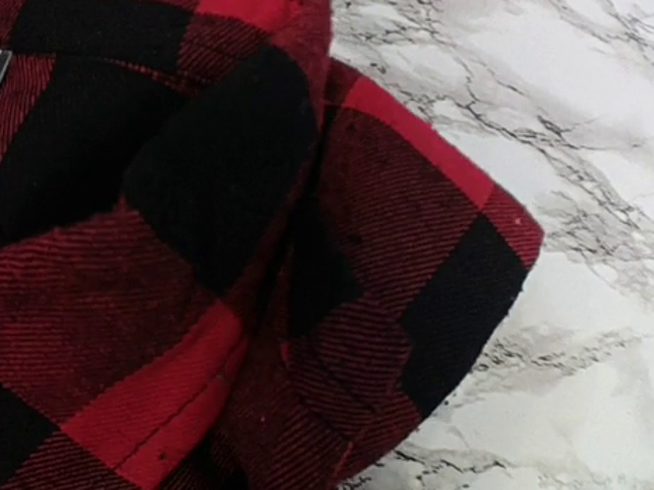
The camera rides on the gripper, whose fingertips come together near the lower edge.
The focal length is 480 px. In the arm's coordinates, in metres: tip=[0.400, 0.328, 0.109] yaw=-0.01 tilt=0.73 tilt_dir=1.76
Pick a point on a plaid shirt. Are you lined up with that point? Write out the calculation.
Plaid shirt: at (202, 263)
Going straight down, the gripper lands at: (305, 429)
Error right in the image: about -0.010 m
Error up in the image: about 0.047 m
Image right, in the arm's axes = (cos(yaw), sin(yaw)) = (cos(-0.01), sin(-0.01)) = (1.000, -0.010)
Image up, in the arm's axes = (-sin(yaw), cos(yaw)) = (0.010, 1.000)
Move = error right * image right + error up * image up = -0.010 * (1.000, -0.010) + 0.047 * (0.010, 1.000) = (-0.010, 0.047) m
Target = tip + move = (0.400, 0.328) + (-0.010, 0.047) = (0.390, 0.375) m
Distance to move = sqrt((-0.010)^2 + 0.047^2) = 0.048 m
Lined up (within 0.02 m)? 0.048 >= 0.02, so no
